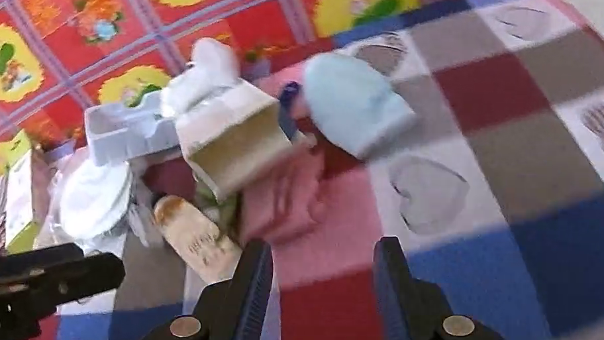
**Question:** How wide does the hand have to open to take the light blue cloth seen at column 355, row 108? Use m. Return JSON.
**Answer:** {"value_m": 0.067}

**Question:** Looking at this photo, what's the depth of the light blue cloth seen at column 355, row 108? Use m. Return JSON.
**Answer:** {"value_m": 0.304}

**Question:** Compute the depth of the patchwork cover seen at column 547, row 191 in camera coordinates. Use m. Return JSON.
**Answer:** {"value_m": 0.229}

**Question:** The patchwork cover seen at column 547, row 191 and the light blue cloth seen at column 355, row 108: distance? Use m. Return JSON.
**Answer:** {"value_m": 0.149}

